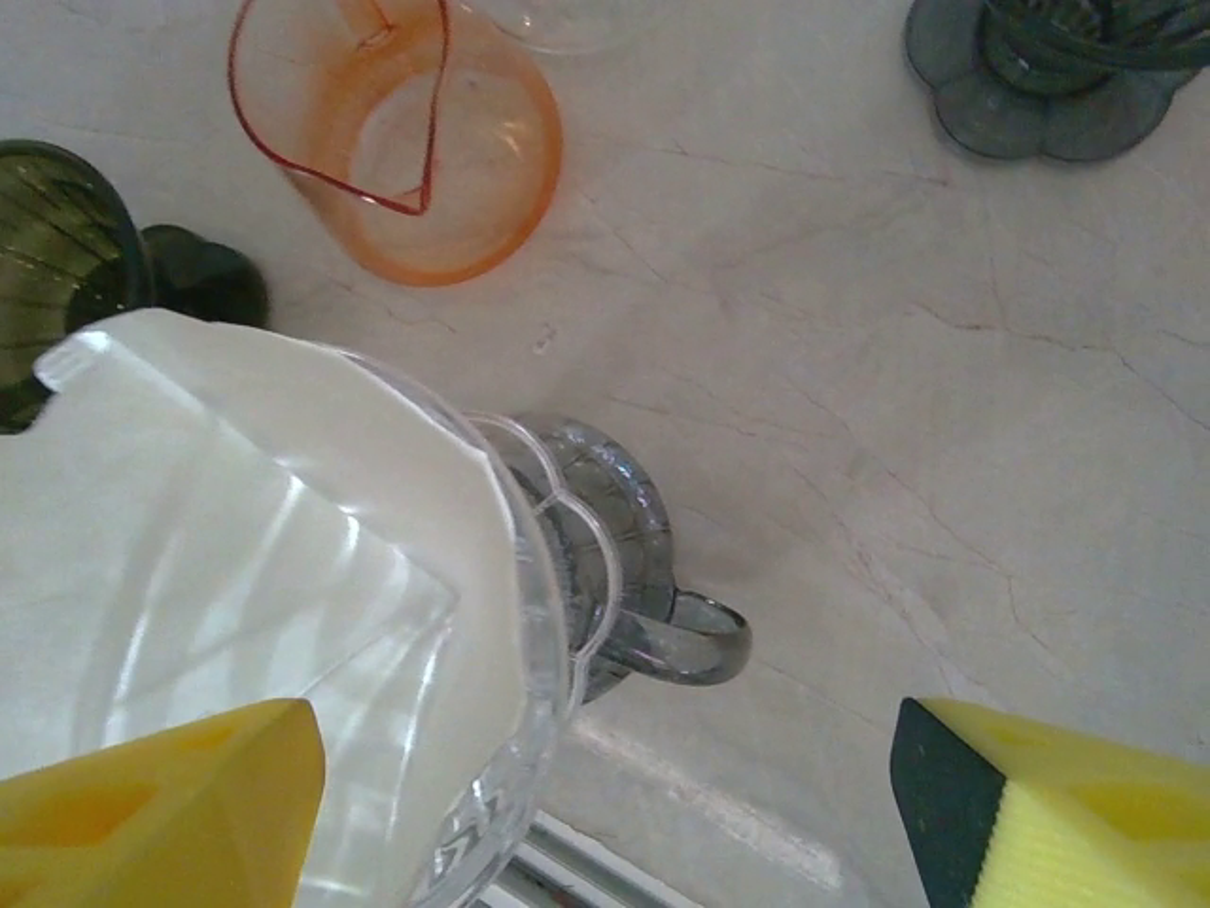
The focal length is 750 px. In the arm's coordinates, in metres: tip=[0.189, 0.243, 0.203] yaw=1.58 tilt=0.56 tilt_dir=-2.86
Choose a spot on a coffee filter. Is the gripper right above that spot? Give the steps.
Coffee filter: at (210, 551)
Going straight down, the gripper lands at: (690, 590)
Gap right in the image ≈ -0.080 m
Gap up in the image ≈ 0.022 m
Image right, in the arm's axes = (cos(yaw), sin(yaw)) = (cos(1.58), sin(1.58)) = (-0.009, 1.000)
Image up, in the arm's axes = (-sin(yaw), cos(yaw)) = (-1.000, -0.009)
Move = gap right × image right + gap up × image up = -0.080 × (-0.009, 1.000) + 0.022 × (-1.000, -0.009) = (-0.021, -0.080) m
New position = tip + move = (0.189, 0.243) + (-0.021, -0.080) = (0.168, 0.163) m
Distance to move = √((-0.021)² + (-0.080)²) = 0.083 m
Lined up (within 0.02 m)? 0.083 ≥ 0.02, so no
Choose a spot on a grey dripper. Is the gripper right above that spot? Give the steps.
Grey dripper: at (1042, 74)
Going straight down, the gripper lands at: (690, 590)
Gap right in the image ≈ 0.125 m
Gap up in the image ≈ 0.175 m
Image right, in the arm's axes = (cos(yaw), sin(yaw)) = (cos(1.58), sin(1.58)) = (-0.009, 1.000)
Image up, in the arm's axes = (-sin(yaw), cos(yaw)) = (-1.000, -0.009)
Move = gap right × image right + gap up × image up = 0.125 × (-0.009, 1.000) + 0.175 × (-1.000, -0.009) = (-0.176, 0.123) m
New position = tip + move = (0.189, 0.243) + (-0.176, 0.123) = (0.013, 0.366) m
Distance to move = √((-0.176)² + 0.123²) = 0.215 m
Lined up (within 0.02 m)? 0.215 ≥ 0.02, so no
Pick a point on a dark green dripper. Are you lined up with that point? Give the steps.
Dark green dripper: at (48, 244)
Going straight down, the gripper lands at: (690, 590)
Gap right in the image ≈ -0.241 m
Gap up in the image ≈ 0.135 m
Image right, in the arm's axes = (cos(yaw), sin(yaw)) = (cos(1.58), sin(1.58)) = (-0.009, 1.000)
Image up, in the arm's axes = (-sin(yaw), cos(yaw)) = (-1.000, -0.009)
Move = gap right × image right + gap up × image up = -0.241 × (-0.009, 1.000) + 0.135 × (-1.000, -0.009) = (-0.133, -0.242) m
New position = tip + move = (0.189, 0.243) + (-0.133, -0.242) = (0.056, 0.001) m
Distance to move = √((-0.133)² + (-0.242)²) = 0.276 m
Lined up (within 0.02 m)? 0.276 ≥ 0.02, so no
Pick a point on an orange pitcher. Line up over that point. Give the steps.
Orange pitcher: at (407, 140)
Going straight down, the gripper lands at: (690, 590)
Gap right in the image ≈ -0.113 m
Gap up in the image ≈ 0.186 m
Image right, in the arm's axes = (cos(yaw), sin(yaw)) = (cos(1.58), sin(1.58)) = (-0.009, 1.000)
Image up, in the arm's axes = (-sin(yaw), cos(yaw)) = (-1.000, -0.009)
Move = gap right × image right + gap up × image up = -0.113 × (-0.009, 1.000) + 0.186 × (-1.000, -0.009) = (-0.185, -0.115) m
New position = tip + move = (0.189, 0.243) + (-0.185, -0.115) = (0.004, 0.128) m
Distance to move = √((-0.185)² + (-0.115)²) = 0.218 m
Already lined up (within 0.02 m)? 0.218 ≥ 0.02, so no
